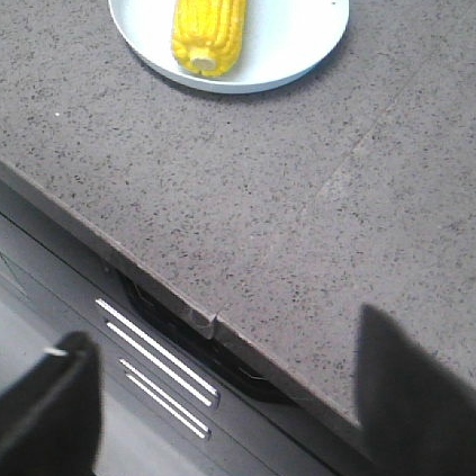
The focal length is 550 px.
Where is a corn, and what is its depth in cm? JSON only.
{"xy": [209, 12], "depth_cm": 37.6}
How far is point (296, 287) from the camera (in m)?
0.33
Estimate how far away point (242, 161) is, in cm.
37.4
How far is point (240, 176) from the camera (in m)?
0.37
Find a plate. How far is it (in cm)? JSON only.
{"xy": [297, 7], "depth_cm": 44.7}
